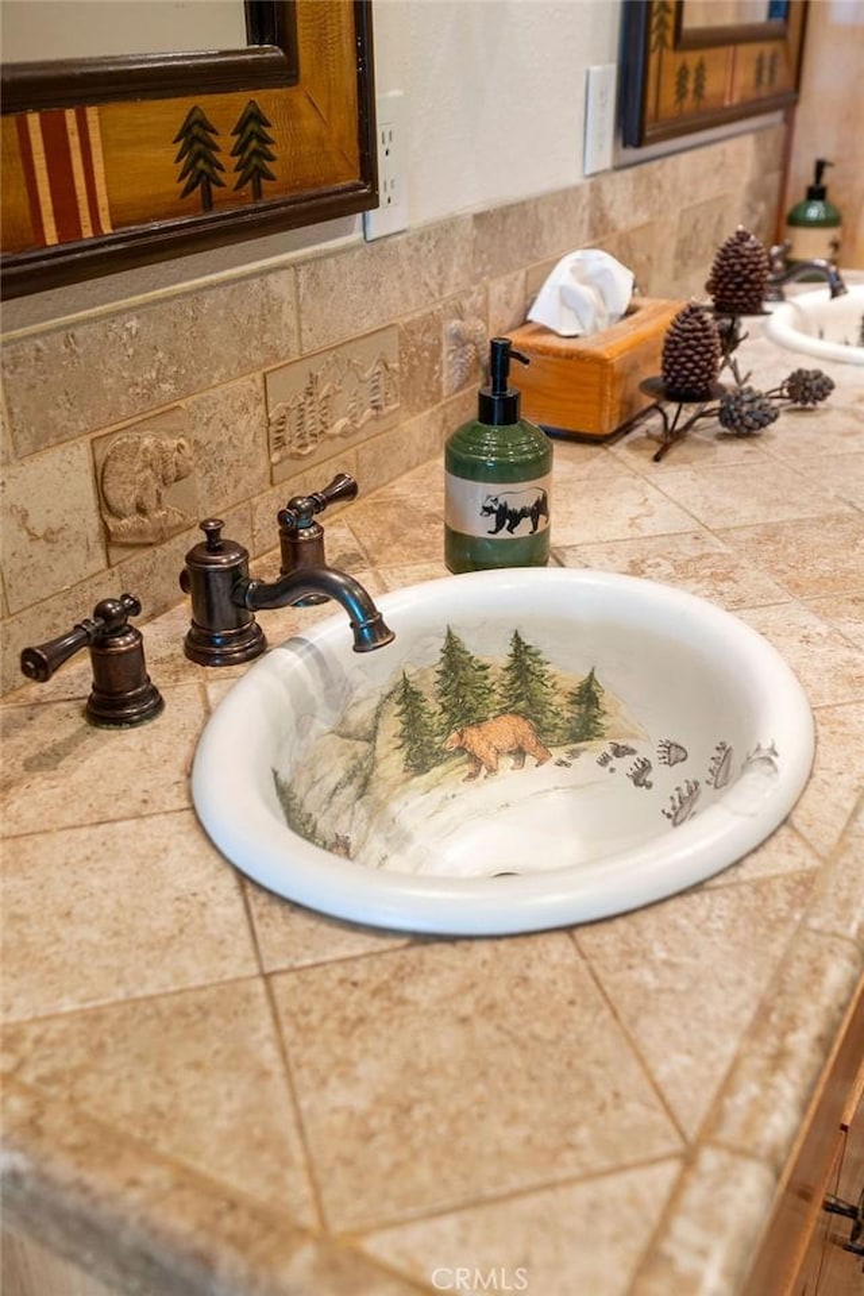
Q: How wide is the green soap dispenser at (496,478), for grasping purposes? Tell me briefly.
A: Looks like 8 centimeters.
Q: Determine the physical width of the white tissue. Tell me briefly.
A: Somewhere near 10 centimeters.
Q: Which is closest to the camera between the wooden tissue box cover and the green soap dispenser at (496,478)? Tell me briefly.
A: It's the green soap dispenser.
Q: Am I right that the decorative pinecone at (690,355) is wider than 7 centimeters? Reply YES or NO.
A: NO
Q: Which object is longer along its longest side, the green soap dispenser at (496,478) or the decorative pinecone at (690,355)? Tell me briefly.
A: Probably the green soap dispenser.
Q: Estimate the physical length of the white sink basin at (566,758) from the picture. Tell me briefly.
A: Roughly 47 centimeters at its longest.
